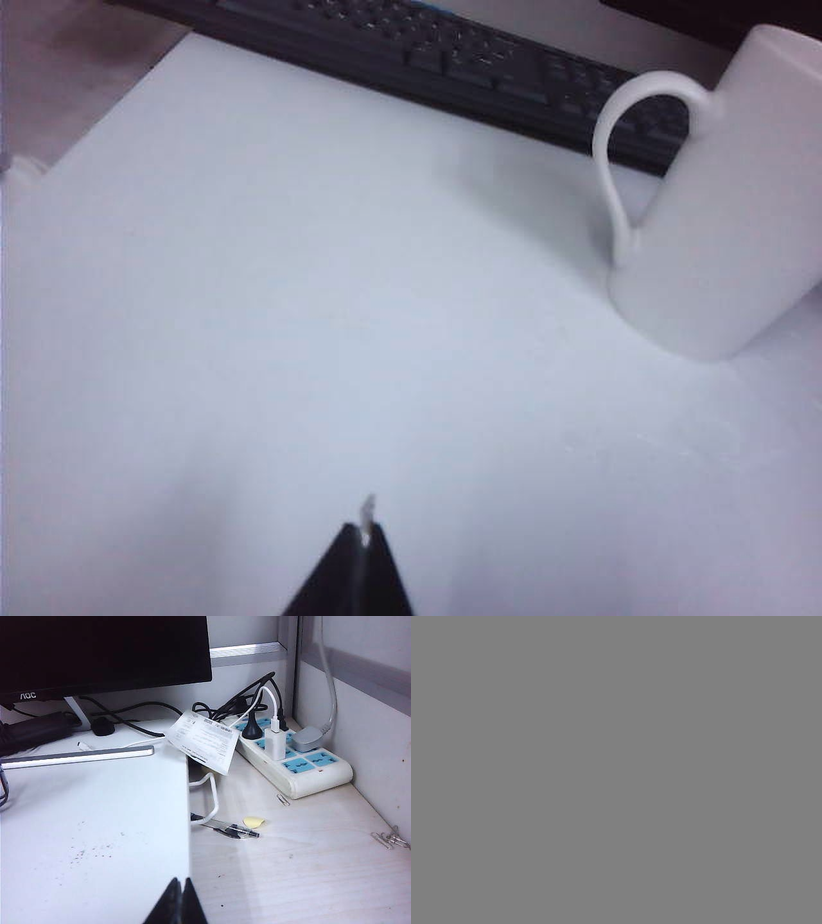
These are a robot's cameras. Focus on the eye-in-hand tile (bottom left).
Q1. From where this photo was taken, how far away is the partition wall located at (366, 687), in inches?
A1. Roughly 15.0 inches.

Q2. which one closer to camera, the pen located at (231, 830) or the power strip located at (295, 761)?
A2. The pen.

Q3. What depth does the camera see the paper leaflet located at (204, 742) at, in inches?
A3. Roughly 17.8 inches.

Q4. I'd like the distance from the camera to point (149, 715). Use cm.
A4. Roughly 62.0 centimeters.

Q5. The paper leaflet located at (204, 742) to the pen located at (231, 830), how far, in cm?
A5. Roughly 15.7 centimeters.

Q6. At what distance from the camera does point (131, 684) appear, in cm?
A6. Roughly 43.3 centimeters.

